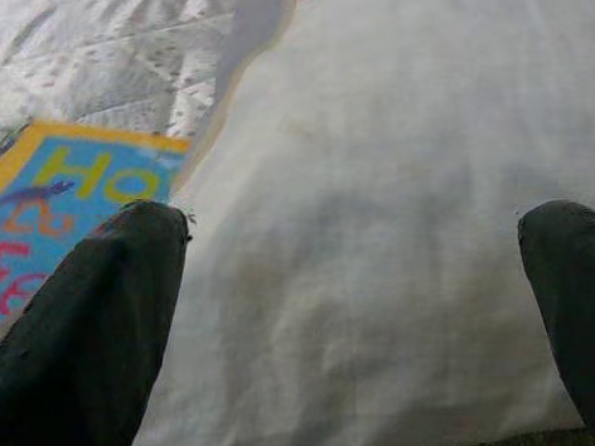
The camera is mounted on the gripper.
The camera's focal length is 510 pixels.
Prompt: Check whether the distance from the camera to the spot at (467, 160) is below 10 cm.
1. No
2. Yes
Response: 1.

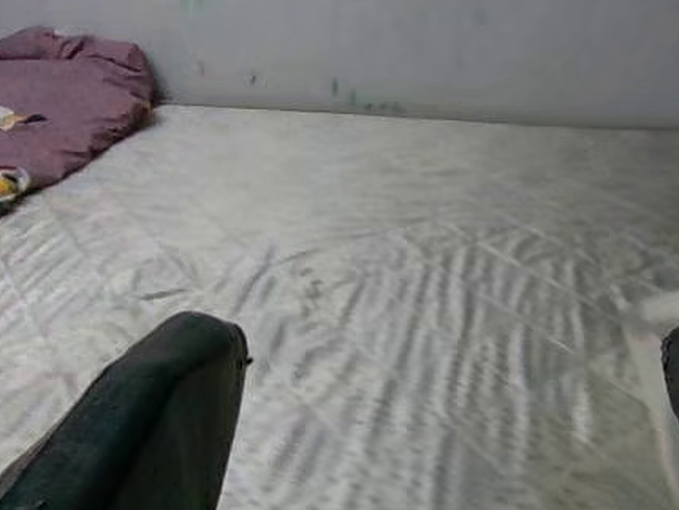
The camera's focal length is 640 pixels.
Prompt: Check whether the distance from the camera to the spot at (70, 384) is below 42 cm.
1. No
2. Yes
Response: 1.

